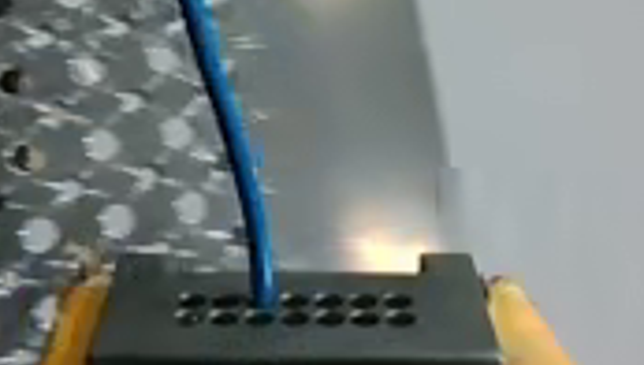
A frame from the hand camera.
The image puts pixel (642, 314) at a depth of 33.4 centimeters.
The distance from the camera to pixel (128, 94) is 28.7 centimeters.
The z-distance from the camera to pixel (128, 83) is 28.7 centimeters.
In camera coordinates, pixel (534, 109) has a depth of 32.8 centimeters.
